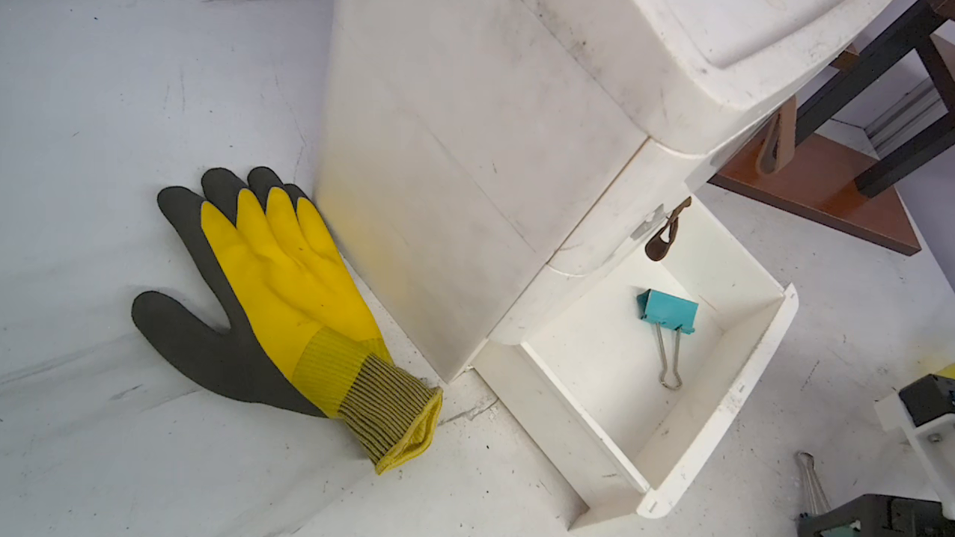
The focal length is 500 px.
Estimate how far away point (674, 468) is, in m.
0.312
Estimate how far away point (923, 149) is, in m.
0.615
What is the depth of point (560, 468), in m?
0.365
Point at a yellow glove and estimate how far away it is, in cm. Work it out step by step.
Position in the image: (314, 327)
Edges: (270, 358), (360, 296)
Apparent span = √((360 - 270)² + (358 - 296)²) = 109 px
Actual span ≈ 7.5 cm
Depth = focal length · actual span / apparent span = 500 · 7.5 / 109 = 34.4 cm
